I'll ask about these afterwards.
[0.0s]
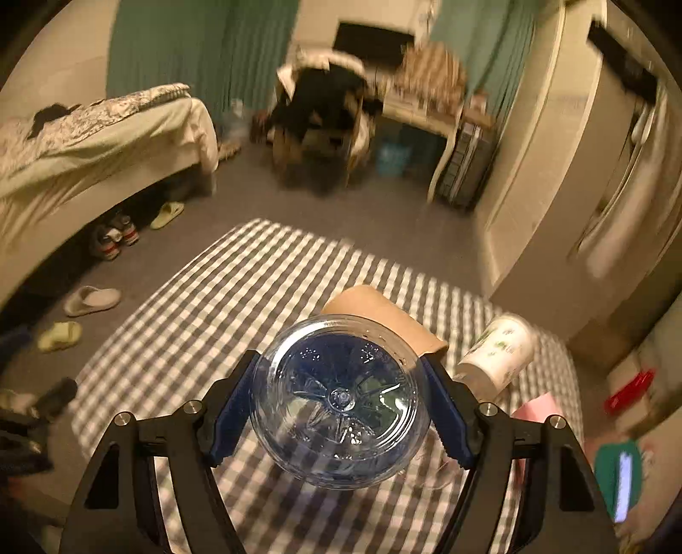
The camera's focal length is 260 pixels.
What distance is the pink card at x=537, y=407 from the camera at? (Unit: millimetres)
About 186 mm.
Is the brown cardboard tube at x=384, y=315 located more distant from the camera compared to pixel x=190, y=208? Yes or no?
No.
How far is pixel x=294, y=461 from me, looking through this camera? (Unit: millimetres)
About 78 mm.
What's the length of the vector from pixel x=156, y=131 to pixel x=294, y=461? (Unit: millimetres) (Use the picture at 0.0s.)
About 1264 mm.
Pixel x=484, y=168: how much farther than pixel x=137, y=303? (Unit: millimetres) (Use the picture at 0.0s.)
About 899 mm.
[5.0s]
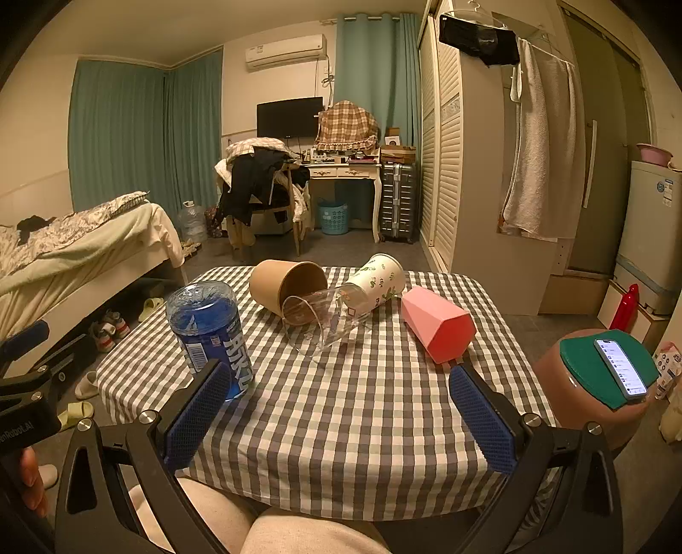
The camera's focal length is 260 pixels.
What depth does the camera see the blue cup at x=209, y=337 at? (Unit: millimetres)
About 203 mm.
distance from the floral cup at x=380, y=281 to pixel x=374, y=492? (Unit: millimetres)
About 269 mm.
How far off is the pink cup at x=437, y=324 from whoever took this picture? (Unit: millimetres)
About 263 mm.
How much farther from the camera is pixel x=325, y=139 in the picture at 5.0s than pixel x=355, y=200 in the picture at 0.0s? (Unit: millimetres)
542 mm.
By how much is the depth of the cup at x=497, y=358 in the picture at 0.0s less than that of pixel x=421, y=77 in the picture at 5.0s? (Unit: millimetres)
1689 mm.
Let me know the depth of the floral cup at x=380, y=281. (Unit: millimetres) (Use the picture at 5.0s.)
About 368 mm.
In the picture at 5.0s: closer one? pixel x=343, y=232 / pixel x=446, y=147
Pixel x=446, y=147.
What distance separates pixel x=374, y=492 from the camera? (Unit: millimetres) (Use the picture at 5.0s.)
About 170 mm.
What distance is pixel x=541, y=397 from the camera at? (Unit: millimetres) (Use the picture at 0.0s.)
About 192 mm.
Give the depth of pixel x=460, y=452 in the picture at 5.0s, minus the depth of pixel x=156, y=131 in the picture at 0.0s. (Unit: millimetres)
-591 mm.
